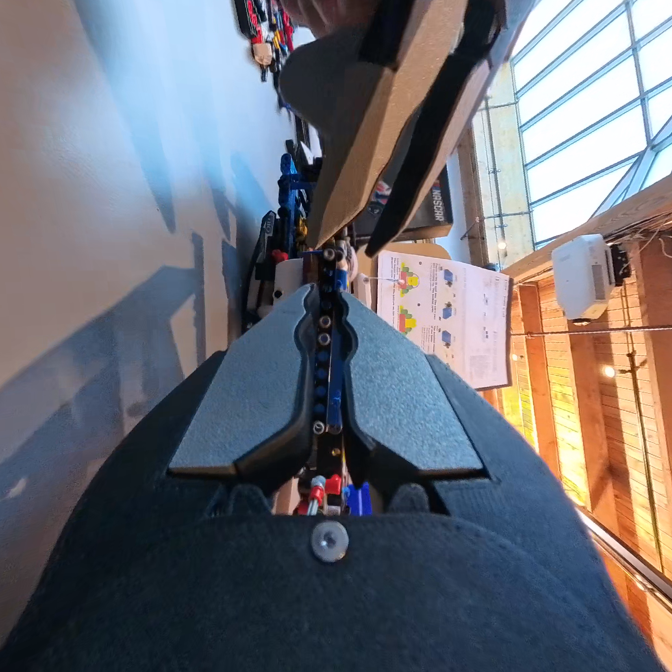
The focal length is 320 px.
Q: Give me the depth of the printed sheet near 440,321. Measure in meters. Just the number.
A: 0.682
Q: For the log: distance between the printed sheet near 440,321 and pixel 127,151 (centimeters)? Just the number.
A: 64.4
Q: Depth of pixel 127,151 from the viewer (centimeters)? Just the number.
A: 11.5
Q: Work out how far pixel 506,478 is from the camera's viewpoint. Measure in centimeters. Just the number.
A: 6.5
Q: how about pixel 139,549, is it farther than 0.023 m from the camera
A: Yes.
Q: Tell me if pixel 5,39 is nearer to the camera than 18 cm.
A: Yes.
